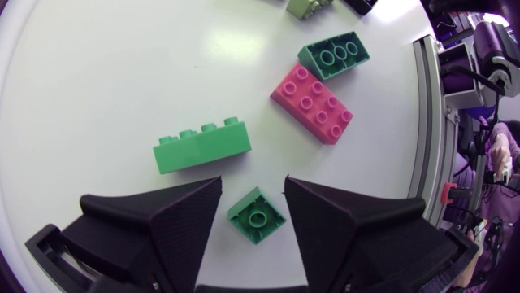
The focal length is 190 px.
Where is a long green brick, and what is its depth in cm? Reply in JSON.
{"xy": [201, 146], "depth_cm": 11.2}
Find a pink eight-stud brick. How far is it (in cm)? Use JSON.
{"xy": [313, 103], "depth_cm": 13.2}
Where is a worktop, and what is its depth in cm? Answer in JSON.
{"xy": [403, 163], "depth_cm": 16.2}
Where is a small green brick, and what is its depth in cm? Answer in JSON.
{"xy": [256, 216], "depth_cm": 13.0}
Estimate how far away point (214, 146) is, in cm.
11.2
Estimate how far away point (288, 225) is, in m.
0.15
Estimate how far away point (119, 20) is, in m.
0.14
